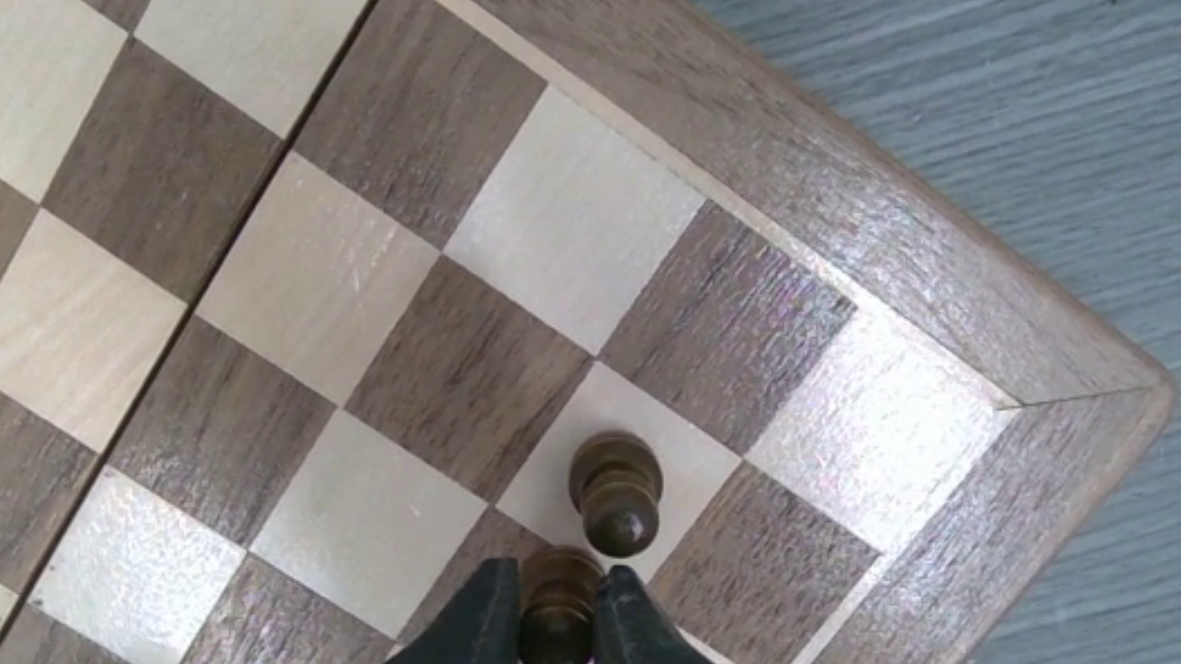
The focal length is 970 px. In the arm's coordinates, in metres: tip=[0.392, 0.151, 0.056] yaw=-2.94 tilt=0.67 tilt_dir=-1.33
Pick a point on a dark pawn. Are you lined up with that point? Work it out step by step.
Dark pawn: at (556, 620)
Where the gripper would land if lowered vertically: (551, 584)
Error right in the image ≈ 0.002 m
Error up in the image ≈ -0.002 m
Image right, in the arm's axes = (cos(yaw), sin(yaw)) = (cos(-2.94), sin(-2.94)) = (-0.980, -0.200)
Image up, in the arm's axes = (-sin(yaw), cos(yaw)) = (0.200, -0.980)
Move = error right × image right + error up × image up = 0.002 × (-0.980, -0.200) + (-0.002) × (0.200, -0.980) = (-0.002, 0.002) m
Target = tip + move = (0.392, 0.151) + (-0.002, 0.002) = (0.390, 0.153) m
Distance to move = √((-0.002)² + 0.002²) = 0.003 m
Lined up (within 0.02 m)? 0.003 < 0.02, so yes
